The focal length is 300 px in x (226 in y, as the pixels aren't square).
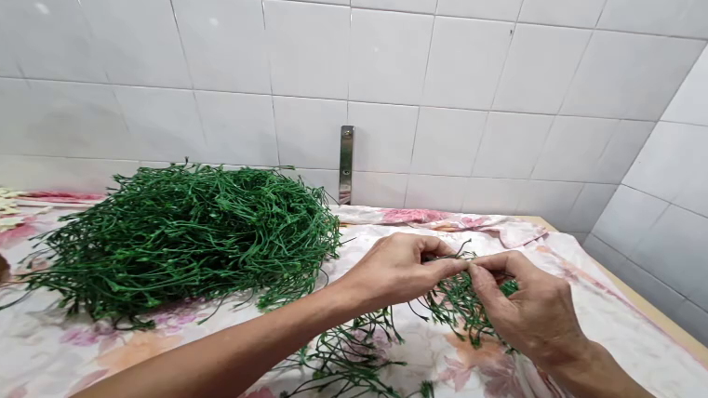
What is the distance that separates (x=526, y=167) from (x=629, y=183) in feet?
0.892

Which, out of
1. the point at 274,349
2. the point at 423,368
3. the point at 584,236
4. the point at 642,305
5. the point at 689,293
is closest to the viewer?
the point at 274,349

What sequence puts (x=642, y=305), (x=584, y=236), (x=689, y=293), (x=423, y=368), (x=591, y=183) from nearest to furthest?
(x=423, y=368) → (x=642, y=305) → (x=689, y=293) → (x=591, y=183) → (x=584, y=236)

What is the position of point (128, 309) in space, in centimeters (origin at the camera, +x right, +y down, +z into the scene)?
(-28.0, 18.5, 42.0)

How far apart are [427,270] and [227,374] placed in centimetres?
18.4

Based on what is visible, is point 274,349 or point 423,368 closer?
point 274,349

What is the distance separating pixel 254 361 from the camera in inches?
9.57

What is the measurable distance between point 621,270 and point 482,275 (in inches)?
26.88

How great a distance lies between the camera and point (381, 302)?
242mm

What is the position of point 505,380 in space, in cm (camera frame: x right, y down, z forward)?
(16.3, 25.6, 30.1)

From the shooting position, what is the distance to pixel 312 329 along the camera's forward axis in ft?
0.794

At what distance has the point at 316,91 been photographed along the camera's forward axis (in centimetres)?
59.9

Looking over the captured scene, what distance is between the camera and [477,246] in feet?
1.834

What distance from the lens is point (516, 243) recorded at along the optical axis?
0.572m

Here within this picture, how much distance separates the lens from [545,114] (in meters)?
0.592

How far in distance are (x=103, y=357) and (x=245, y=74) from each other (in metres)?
0.589

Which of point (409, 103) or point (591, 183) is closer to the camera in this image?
point (409, 103)

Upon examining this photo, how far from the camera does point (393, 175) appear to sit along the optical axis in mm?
696

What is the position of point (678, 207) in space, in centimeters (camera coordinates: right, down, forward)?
(67.6, 2.2, 54.3)

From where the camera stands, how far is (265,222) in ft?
1.455

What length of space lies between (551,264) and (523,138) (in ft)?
1.182

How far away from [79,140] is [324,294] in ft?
2.482

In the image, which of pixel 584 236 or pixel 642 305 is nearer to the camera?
pixel 642 305
